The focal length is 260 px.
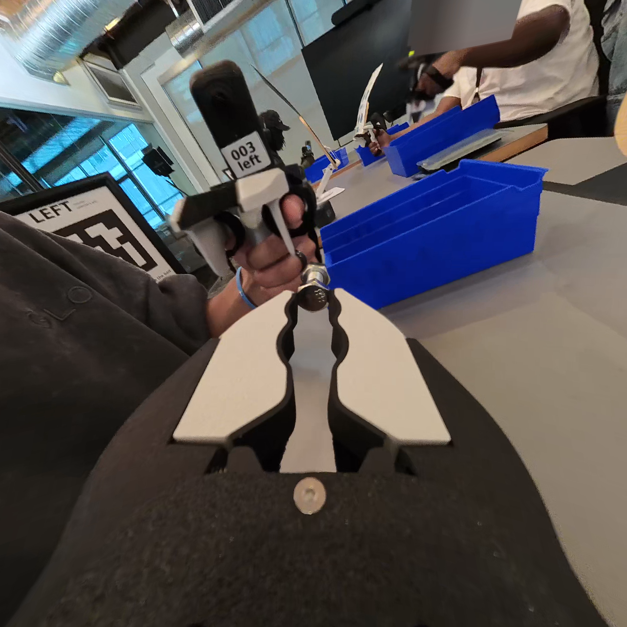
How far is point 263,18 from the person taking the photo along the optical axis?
144.94 inches

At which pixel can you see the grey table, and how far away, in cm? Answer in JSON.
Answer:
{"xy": [525, 373], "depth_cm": 23.2}

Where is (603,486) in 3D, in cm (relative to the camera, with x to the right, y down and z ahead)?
(17.5, 10.5, 15.9)

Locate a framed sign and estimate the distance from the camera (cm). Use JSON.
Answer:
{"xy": [85, 234], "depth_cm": 55.8}

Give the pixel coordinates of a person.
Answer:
(542, 61)

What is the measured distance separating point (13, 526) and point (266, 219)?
29.3cm

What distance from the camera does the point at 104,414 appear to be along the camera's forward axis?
27.0 centimetres

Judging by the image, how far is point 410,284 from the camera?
0.38 metres

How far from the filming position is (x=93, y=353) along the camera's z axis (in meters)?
0.29

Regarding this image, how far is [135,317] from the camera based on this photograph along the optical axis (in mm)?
376

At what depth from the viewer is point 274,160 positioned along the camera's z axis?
0.26 metres

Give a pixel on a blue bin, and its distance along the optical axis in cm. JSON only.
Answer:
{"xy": [441, 244], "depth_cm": 33.8}

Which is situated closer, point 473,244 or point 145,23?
point 473,244

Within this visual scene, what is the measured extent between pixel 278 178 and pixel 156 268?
0.62 meters

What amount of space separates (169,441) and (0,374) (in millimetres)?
279

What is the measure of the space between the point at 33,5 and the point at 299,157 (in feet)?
9.55

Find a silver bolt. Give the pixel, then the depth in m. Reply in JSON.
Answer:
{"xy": [313, 301], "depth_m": 0.140}

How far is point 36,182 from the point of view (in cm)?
125.6

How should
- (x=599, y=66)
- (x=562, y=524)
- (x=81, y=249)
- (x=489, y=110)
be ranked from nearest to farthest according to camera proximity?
(x=562, y=524)
(x=81, y=249)
(x=489, y=110)
(x=599, y=66)

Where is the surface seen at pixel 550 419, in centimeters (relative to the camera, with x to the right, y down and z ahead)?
(17.8, 8.0, 19.8)

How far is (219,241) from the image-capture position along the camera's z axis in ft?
0.67

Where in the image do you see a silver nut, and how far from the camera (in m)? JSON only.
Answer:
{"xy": [316, 273], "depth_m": 0.153}

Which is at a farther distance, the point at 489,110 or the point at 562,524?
the point at 489,110
